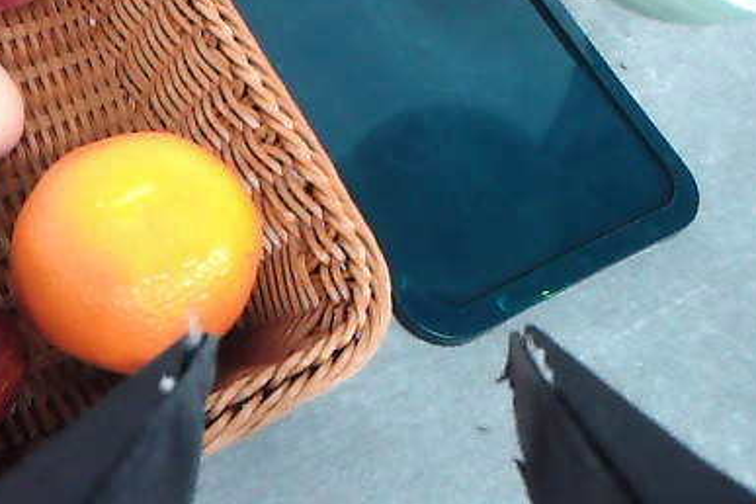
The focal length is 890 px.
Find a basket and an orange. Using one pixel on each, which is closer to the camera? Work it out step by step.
Basket: pixel (139, 42), depth ≈ 35.0 cm
Orange: pixel (139, 233), depth ≈ 26.5 cm
Depths: 26.5 < 35.0
Closer: orange
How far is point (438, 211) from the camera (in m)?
0.377
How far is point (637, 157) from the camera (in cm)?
42.0
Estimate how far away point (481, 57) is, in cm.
42.7
